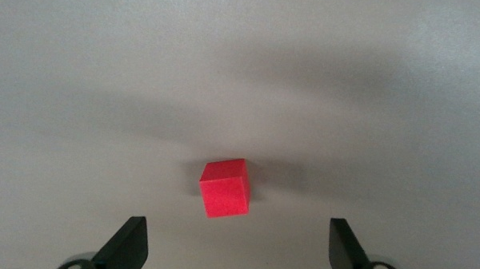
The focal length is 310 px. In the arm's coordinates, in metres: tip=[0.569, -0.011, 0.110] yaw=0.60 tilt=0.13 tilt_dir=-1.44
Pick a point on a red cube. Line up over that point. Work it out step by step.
Red cube: pixel (225, 180)
Spot straight below the gripper: (253, 167)
Error right in the image ≈ -0.019 m
Error up in the image ≈ 0.001 m
Image right, in the arm's axes = (cos(yaw), sin(yaw)) = (cos(0.60), sin(0.60)) = (0.825, 0.565)
Image up, in the arm's axes = (-sin(yaw), cos(yaw)) = (-0.565, 0.825)
Move = error right × image right + error up × image up = -0.019 × (0.825, 0.565) + 0.001 × (-0.565, 0.825) = (-0.016, -0.010) m
New position = tip + move = (0.569, -0.011) + (-0.016, -0.010) = (0.553, -0.021) m
Length of the move = √((-0.016)² + (-0.010)²) = 0.019 m
Already lined up (within 0.02 m)? 0.019 < 0.02, so yes
